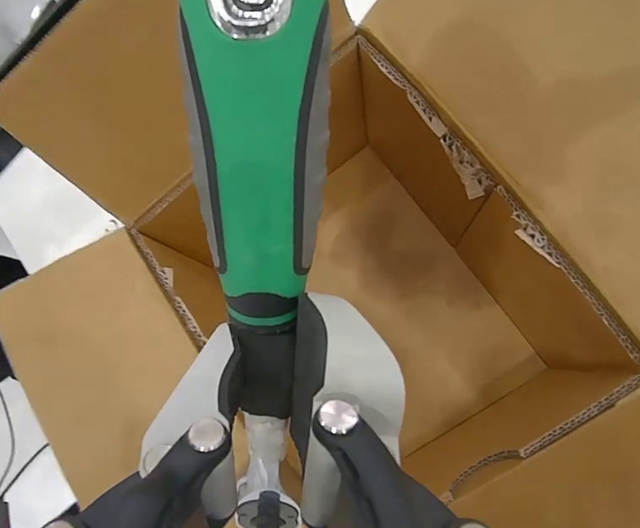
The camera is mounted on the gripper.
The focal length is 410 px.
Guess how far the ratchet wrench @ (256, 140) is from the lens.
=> Measured from the camera, the ratchet wrench @ (256, 140) is 0.085 meters away.
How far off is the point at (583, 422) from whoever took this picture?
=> From where the picture was taken, the point at (583, 422) is about 0.248 meters away.
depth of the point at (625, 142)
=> The distance from the camera to the point at (625, 142) is 0.246 meters.
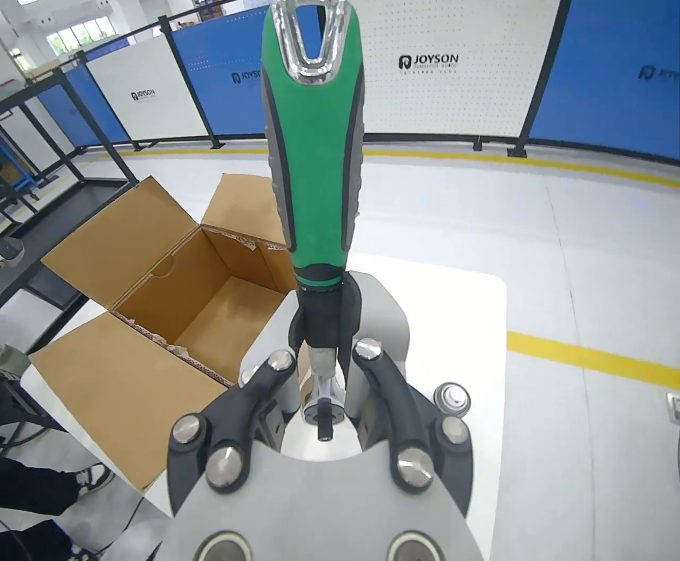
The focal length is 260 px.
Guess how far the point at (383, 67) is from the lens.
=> Measured from the camera, the point at (383, 67) is 1.820 meters away.
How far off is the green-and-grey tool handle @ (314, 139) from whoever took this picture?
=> From where the picture was taken, the green-and-grey tool handle @ (314, 139) is about 0.069 meters away.
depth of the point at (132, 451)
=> The distance from the camera to the point at (132, 451) is 0.242 meters.
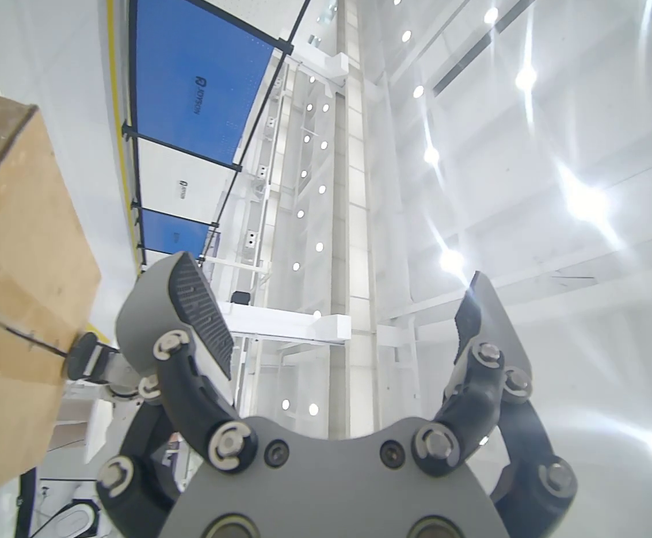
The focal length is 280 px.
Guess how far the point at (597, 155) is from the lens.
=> Measured from the camera, the point at (597, 155) is 3.263 meters away.
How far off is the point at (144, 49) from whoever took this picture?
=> From where the picture was taken, the point at (144, 49) is about 1.879 meters away.
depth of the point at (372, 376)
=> The distance from the camera to the point at (372, 376) is 5.553 meters.
